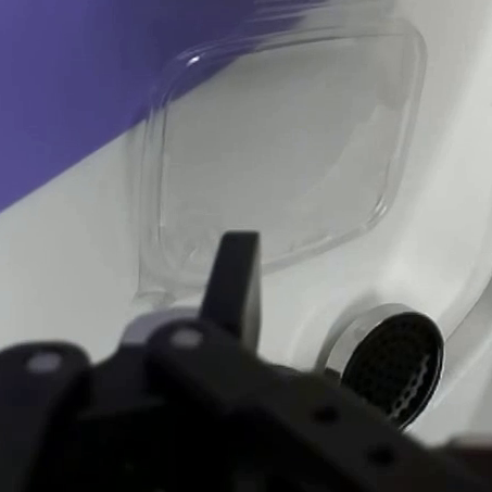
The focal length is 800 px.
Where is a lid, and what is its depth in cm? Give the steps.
Pixel: (284, 108)
Edges: (280, 33), (283, 265)
Size in the image = sqrt((283 - 280)^2 + (265 - 33)^2) = 232 px
Physical size: about 13.3 cm
Depth = focal length * physical size / size in the image = 800 * 13.3 / 232 = 45.9 cm
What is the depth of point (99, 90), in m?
0.366
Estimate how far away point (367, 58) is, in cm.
46.5
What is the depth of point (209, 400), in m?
0.101
